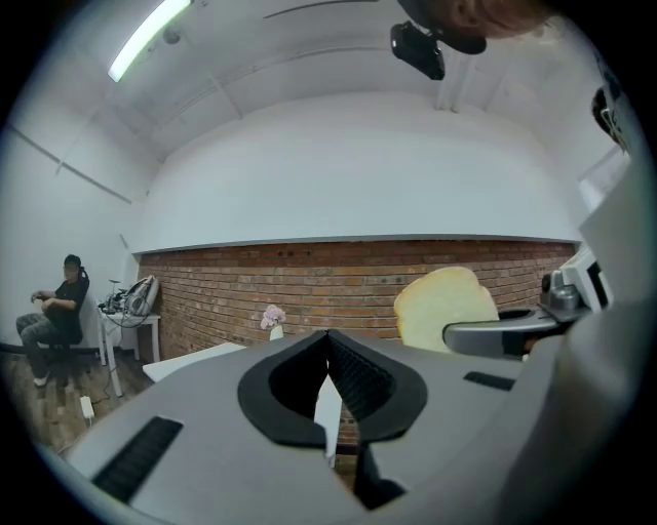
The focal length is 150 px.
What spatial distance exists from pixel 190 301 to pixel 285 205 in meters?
1.13

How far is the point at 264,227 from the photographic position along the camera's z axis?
34.54 inches

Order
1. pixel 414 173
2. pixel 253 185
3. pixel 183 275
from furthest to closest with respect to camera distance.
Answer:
1. pixel 183 275
2. pixel 253 185
3. pixel 414 173

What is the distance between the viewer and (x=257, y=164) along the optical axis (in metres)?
1.01

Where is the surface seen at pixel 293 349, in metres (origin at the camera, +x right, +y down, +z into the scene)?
(-0.019, 0.050, 0.079)

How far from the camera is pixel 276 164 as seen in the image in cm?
97.1

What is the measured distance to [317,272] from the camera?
91.6cm

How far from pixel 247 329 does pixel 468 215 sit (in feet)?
5.07

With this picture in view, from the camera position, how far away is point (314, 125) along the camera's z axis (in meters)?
1.01

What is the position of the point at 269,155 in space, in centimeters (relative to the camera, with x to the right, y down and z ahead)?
(-44.0, -79.7, 100.9)

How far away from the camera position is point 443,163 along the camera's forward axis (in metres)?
0.80

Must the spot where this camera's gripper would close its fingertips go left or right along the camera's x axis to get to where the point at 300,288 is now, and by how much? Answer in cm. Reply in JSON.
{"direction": "left", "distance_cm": 17.0}

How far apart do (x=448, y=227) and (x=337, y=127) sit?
1.05 m

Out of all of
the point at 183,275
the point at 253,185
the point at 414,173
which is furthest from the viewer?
the point at 183,275

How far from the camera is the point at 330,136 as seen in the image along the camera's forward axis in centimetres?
95.7

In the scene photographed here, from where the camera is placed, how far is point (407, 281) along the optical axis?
0.82 m

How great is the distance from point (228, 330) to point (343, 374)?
116.1cm

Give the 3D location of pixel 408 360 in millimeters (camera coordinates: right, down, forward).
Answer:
(40, 51, 64)

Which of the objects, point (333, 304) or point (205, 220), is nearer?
point (333, 304)

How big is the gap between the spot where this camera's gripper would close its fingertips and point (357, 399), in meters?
0.05

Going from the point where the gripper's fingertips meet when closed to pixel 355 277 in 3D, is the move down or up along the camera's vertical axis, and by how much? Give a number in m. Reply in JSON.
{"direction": "down", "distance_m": 0.049}

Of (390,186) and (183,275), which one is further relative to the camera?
(183,275)

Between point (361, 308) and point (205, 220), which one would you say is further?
point (205, 220)

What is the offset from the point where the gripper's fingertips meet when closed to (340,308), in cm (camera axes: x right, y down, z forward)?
(6.5, 22.1, 73.7)

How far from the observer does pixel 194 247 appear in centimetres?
102.1

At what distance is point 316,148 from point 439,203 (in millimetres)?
880

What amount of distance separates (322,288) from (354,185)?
63.4 cm
